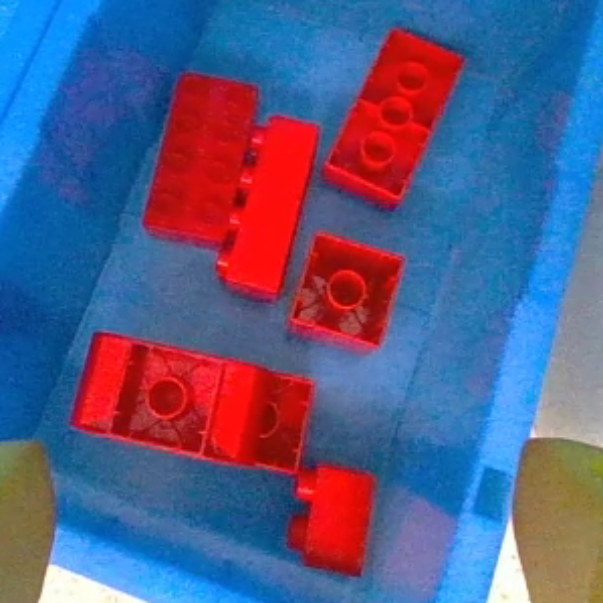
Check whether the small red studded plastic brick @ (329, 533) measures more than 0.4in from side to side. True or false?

True.

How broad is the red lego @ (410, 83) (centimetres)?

3.0cm.

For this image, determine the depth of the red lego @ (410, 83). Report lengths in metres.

0.308m.

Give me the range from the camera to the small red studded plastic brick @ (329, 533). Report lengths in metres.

0.252m.

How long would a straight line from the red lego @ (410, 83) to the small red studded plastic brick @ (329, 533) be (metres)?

0.165m.

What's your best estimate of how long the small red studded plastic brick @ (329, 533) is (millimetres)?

31mm.

